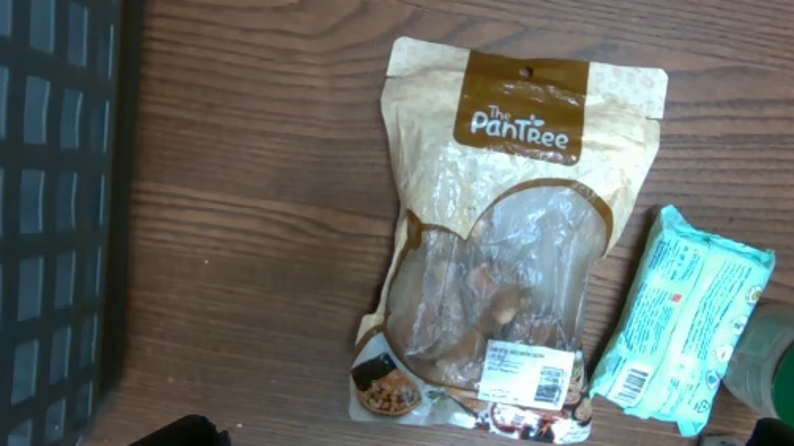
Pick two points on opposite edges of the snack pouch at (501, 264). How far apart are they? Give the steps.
Actual span ~ 21.5 cm
Endpoints: (481, 427), (528, 60)
Span in pixels = sqrt((528 - 481)**2 + (427 - 60)**2) = 370 px
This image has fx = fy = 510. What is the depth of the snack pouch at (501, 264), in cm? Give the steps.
Depth = focal length * actual span / span in pixels = 510 * 21.5 / 370 = 29.6 cm
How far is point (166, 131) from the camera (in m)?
0.299
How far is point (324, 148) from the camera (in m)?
0.304
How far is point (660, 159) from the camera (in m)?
0.312
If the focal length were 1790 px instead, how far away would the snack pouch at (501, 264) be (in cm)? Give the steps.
Depth = focal length * actual span / span in pixels = 1790 * 21.5 / 370 = 104.0 cm
